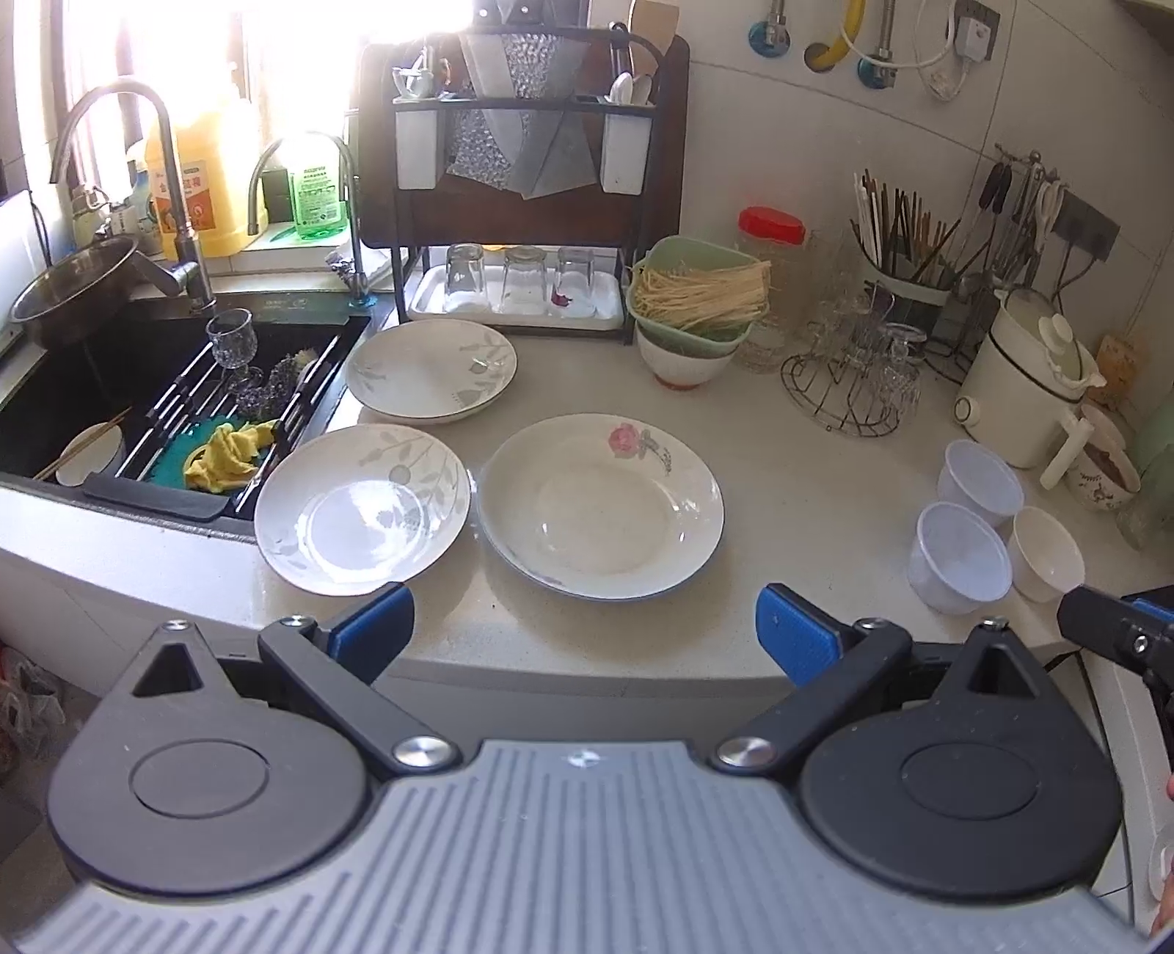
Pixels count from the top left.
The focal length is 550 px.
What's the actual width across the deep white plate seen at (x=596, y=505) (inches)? About 8.0 inches.
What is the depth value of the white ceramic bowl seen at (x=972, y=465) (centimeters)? The camera is 54.7 centimeters from the white ceramic bowl seen at (x=972, y=465).
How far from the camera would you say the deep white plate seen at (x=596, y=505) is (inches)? Estimated at 19.0 inches.
